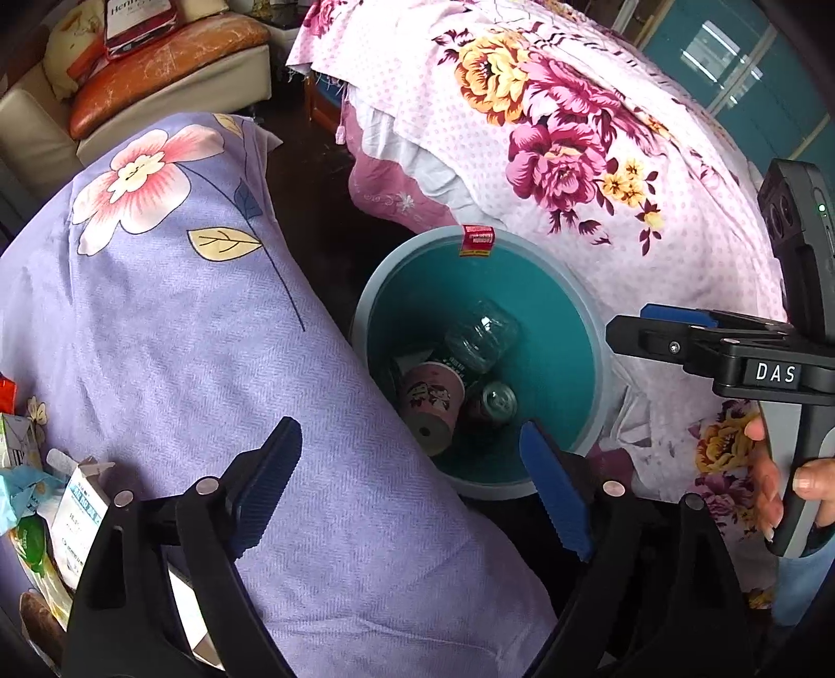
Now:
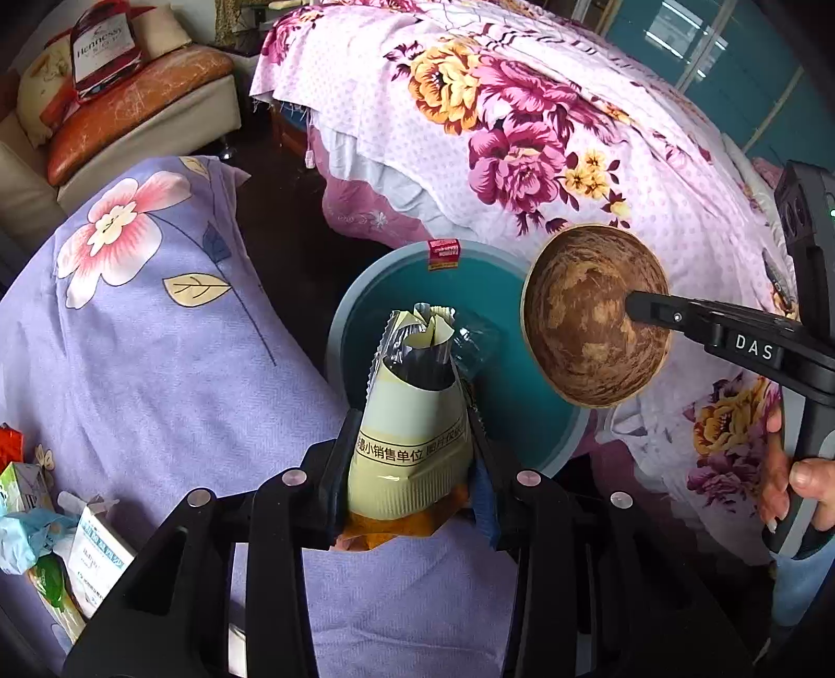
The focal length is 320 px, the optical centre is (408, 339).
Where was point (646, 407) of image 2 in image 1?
[655, 418]
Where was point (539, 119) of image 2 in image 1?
[583, 120]
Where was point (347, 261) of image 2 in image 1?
[366, 242]
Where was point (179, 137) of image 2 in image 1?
[208, 101]
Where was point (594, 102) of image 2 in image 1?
[636, 113]
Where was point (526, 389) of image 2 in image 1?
[541, 387]
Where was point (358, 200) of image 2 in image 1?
[387, 180]
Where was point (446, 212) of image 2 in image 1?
[479, 201]
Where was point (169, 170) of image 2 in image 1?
[201, 125]
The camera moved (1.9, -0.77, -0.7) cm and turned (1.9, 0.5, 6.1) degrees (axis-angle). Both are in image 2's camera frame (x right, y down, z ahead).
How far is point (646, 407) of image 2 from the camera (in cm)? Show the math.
In image 1: (655, 418)
Lens distortion: too large to triangulate
Depth ~ 30.3 cm
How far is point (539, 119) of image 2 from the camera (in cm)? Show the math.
In image 1: (583, 120)
Lens distortion: too large to triangulate
Depth ~ 24.3 cm
